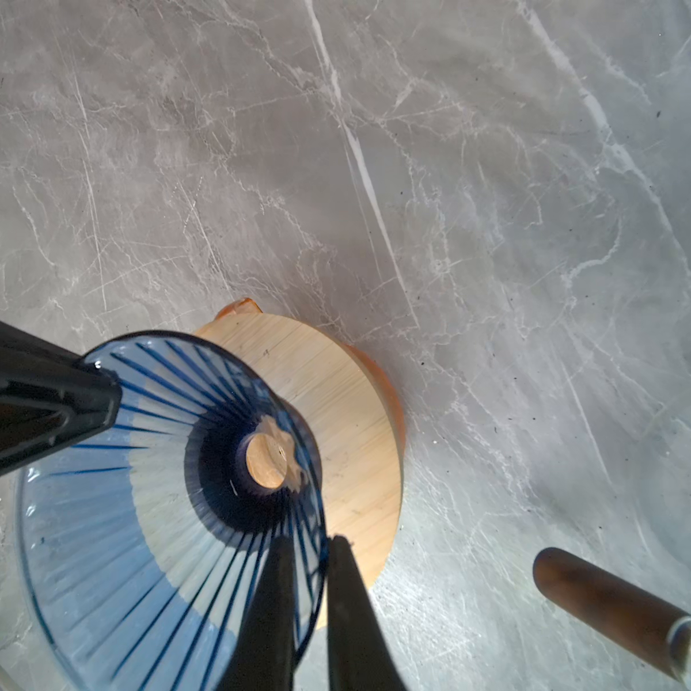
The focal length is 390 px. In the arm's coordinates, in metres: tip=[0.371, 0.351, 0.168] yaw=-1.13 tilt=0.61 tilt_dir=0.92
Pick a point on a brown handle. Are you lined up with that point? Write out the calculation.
Brown handle: at (642, 622)
Going straight down, the gripper lands at: (355, 489)
Gap right in the picture ≈ 0.096 m
Gap up in the picture ≈ -0.041 m
Picture right, in the arm's axes = (cos(yaw), sin(yaw)) = (cos(-1.13), sin(-1.13)) = (0.427, -0.904)
Picture up, in the arm's axes = (-sin(yaw), cos(yaw)) = (0.904, 0.427)
Move = gap right * picture right + gap up * picture up = 0.096 * (0.427, -0.904) + (-0.041) * (0.904, 0.427) = (0.004, -0.104) m
Target = tip + move = (0.371, 0.351) + (0.004, -0.104) = (0.375, 0.247) m
Length of the move = sqrt(0.004^2 + (-0.104)^2) = 0.104 m
Lined up (within 0.02 m)? 0.104 >= 0.02, so no
